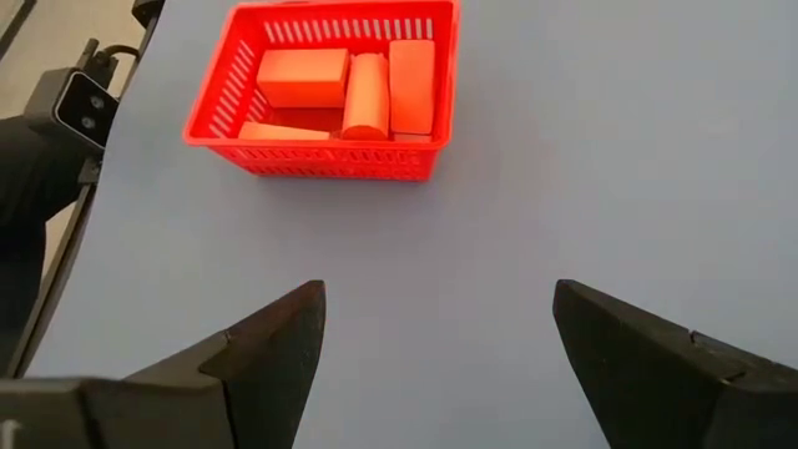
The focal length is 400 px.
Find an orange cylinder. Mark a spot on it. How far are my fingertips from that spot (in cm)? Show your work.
Where the fingertips would meet: at (439, 295), depth: about 10.9 cm
Orange cylinder: at (367, 91), depth: about 25.0 cm
Ahead = object depth - fingertip depth = 25.0 - 10.9 = 14.1 cm
Right of the fingertips: about -3.1 cm
Down from the fingertips: about -10.2 cm
Total distance = sqrt(ahead^2 + right^2 + down^2) = sqrt(14.1^2 + (-3.1)^2 + (-10.2)^2) = 17.7 cm
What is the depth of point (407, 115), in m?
0.258
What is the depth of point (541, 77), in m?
0.275
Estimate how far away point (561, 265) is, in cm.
22.4
